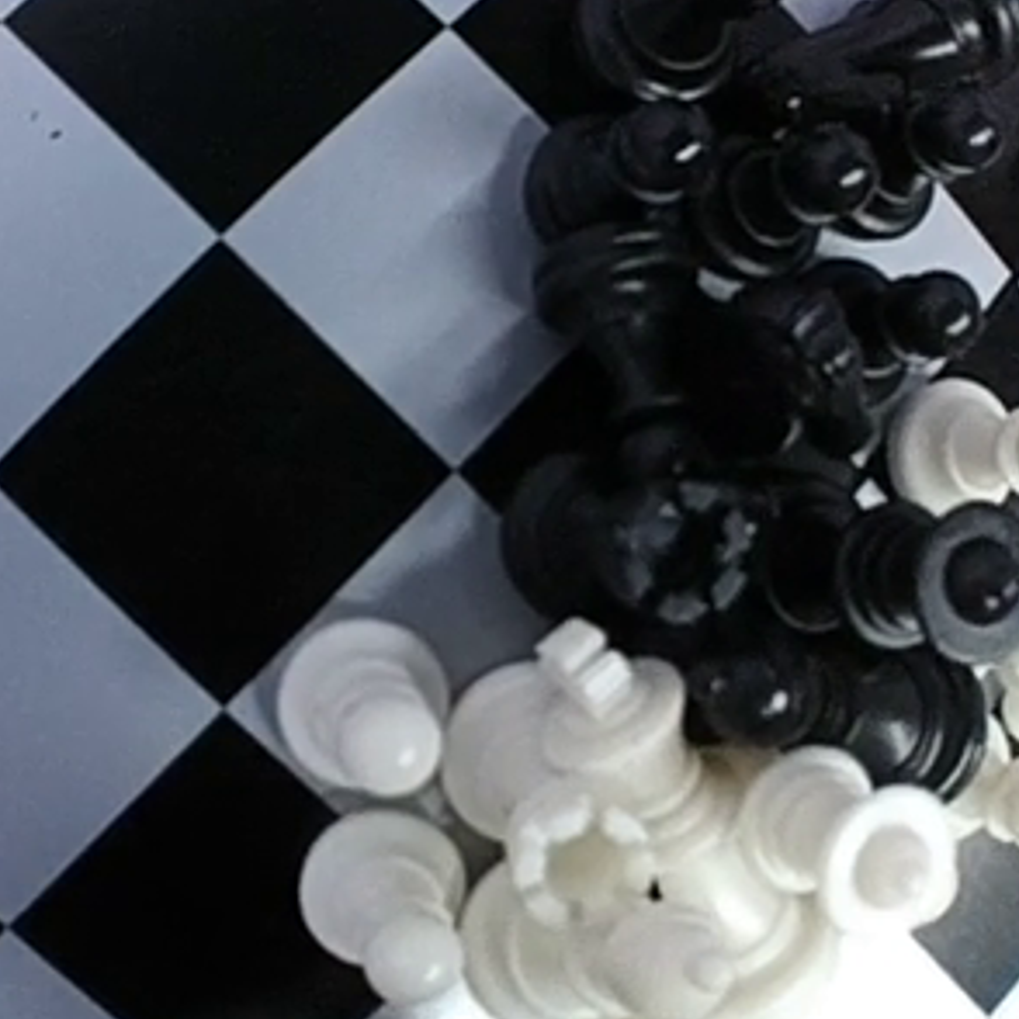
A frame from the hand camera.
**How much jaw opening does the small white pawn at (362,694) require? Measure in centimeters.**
About 1.5 cm.

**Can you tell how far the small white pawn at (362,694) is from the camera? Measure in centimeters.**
About 10.5 cm.

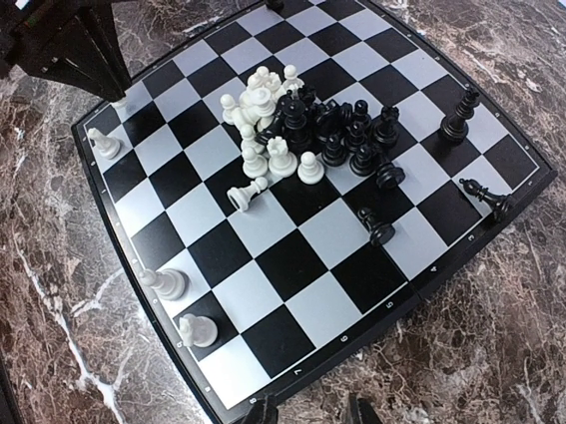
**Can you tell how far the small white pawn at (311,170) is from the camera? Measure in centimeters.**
About 19.9 cm.

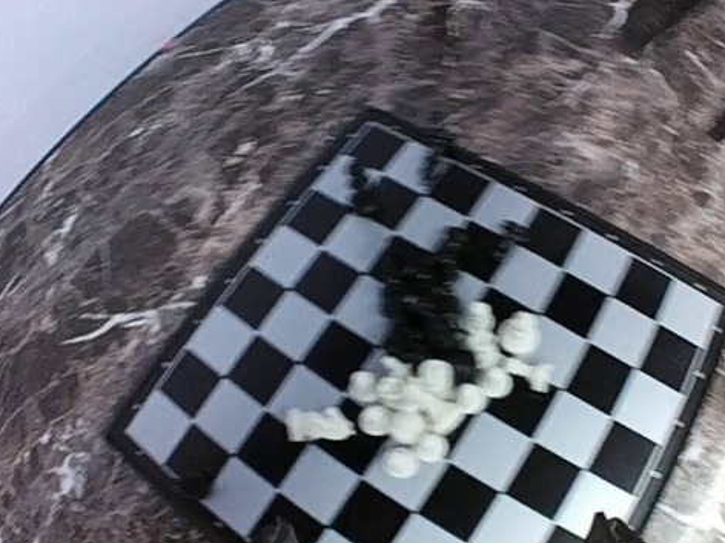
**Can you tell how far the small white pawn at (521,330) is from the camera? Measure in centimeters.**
About 27.7 cm.

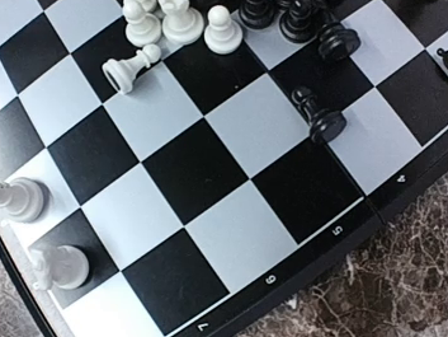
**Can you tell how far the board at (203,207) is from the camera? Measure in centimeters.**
About 16.9 cm.

